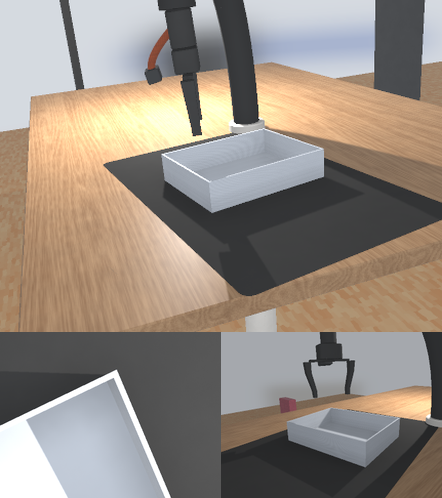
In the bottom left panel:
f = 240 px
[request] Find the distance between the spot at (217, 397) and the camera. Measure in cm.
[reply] 20.3 cm
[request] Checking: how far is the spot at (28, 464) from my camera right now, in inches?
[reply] 7.5 in
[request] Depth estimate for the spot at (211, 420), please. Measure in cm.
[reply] 20.5 cm
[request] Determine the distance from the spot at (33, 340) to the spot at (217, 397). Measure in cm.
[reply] 15.2 cm
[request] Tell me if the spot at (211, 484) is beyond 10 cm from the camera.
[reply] yes
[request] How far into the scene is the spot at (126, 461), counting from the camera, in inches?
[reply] 7.8 in
